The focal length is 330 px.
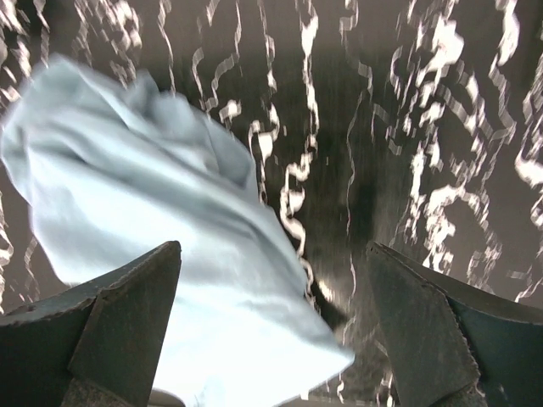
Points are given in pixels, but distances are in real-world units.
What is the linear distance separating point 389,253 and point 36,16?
427 millimetres

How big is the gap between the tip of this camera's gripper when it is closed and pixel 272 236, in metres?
0.125

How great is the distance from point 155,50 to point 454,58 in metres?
0.286

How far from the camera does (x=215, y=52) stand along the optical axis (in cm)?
32.5

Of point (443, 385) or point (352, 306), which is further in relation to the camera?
point (352, 306)

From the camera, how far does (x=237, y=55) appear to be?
323mm

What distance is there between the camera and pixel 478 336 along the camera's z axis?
0.220 ft

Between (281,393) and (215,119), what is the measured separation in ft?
0.884

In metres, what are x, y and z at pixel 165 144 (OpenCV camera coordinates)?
(-0.090, -0.052, 0.273)

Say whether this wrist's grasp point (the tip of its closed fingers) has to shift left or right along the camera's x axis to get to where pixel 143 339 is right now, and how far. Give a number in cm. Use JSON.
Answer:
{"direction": "left", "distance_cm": 4.1}

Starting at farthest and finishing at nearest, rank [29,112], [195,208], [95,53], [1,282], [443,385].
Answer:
[1,282]
[95,53]
[29,112]
[195,208]
[443,385]

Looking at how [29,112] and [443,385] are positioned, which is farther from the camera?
[29,112]

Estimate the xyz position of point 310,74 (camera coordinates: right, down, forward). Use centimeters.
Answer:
(3.4, -12.7, 31.5)

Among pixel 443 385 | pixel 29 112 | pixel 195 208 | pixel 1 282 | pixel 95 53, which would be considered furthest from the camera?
pixel 1 282

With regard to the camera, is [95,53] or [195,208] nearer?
[195,208]

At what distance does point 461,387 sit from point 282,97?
28.8 cm

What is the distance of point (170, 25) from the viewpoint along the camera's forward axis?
0.329 metres

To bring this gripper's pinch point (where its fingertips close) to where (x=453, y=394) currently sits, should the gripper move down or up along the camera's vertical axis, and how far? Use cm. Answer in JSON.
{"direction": "down", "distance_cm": 2.5}

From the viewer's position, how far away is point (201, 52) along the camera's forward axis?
1.072ft

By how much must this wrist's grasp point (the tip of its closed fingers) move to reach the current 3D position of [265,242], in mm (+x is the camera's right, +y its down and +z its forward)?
(-5, 10, 121)

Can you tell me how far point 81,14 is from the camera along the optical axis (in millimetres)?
340

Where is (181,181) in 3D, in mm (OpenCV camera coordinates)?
(-73, -20, 261)

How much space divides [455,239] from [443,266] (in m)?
0.028

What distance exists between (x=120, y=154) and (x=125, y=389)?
8.23 inches

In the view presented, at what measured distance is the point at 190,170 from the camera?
0.263 meters

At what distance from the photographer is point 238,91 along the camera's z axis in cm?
32.5

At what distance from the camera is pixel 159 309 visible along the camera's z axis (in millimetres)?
123
